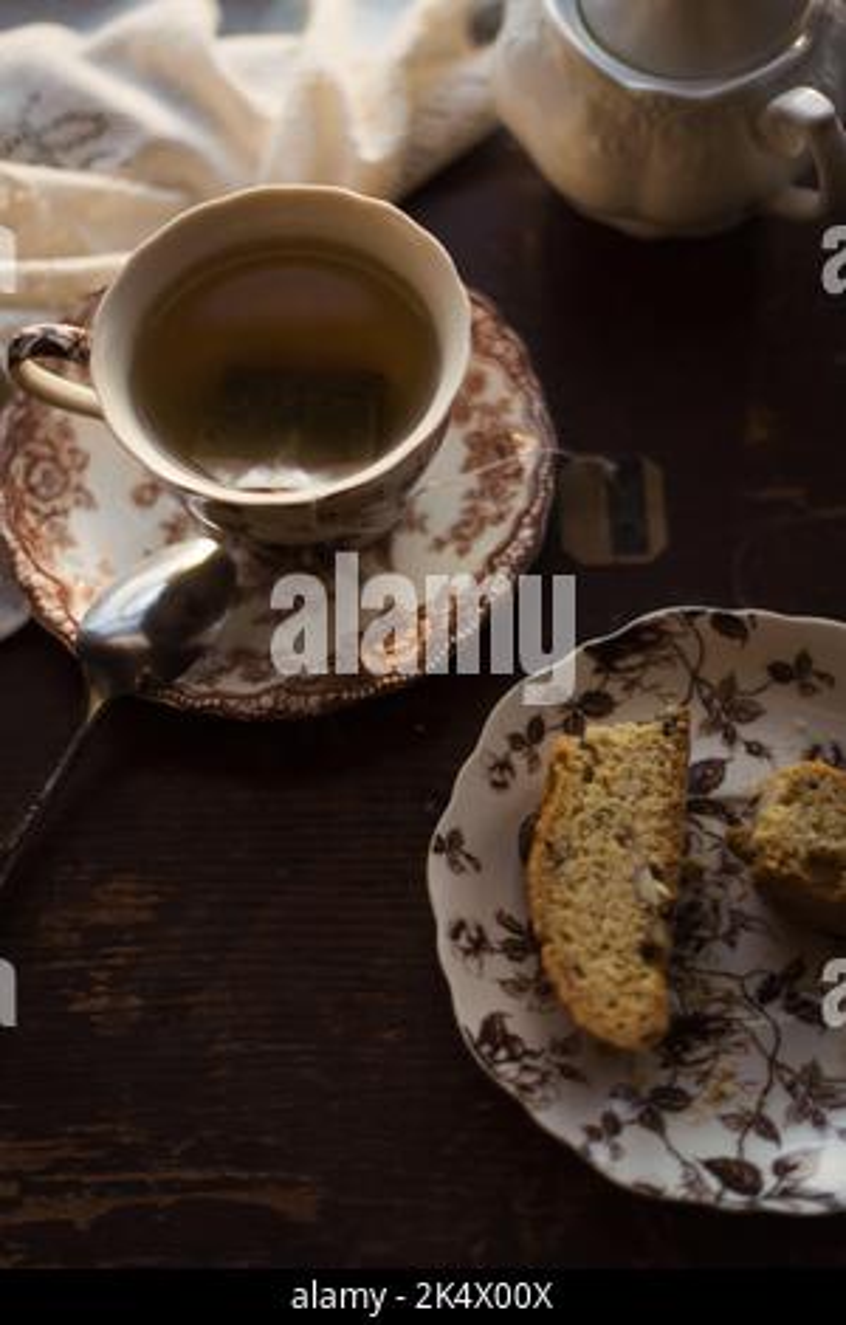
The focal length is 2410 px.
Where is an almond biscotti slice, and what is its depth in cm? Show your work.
Pixel: (613, 875)
Opposite edges: (602, 1038), (621, 725)
Span in the image = √((621 - 602)² + (1038 - 725)²) = 314 px
True span ≈ 8.2 cm
Distance from the camera = focal length × true span / span in the image = 2410 × 8.2 / 314 = 62.9 cm
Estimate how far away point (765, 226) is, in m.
0.739
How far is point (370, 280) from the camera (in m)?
0.689
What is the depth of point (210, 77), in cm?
76.4
